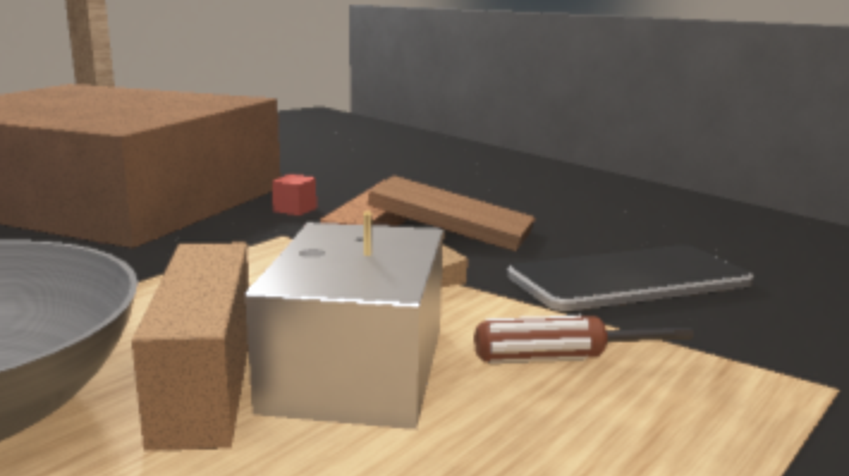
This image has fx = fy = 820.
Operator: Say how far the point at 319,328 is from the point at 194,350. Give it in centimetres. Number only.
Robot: 5
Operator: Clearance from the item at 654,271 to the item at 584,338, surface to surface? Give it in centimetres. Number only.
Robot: 5
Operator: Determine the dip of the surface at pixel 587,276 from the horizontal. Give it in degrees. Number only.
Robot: 0
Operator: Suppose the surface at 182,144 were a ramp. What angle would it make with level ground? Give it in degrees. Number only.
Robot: 90
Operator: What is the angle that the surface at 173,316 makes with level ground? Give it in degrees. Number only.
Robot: 0
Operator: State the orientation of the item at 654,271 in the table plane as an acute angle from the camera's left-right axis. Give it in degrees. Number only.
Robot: 21
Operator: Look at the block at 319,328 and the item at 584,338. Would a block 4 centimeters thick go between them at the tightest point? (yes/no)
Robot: No
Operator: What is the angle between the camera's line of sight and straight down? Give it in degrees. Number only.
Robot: 72
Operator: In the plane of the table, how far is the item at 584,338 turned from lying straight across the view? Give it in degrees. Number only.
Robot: 9
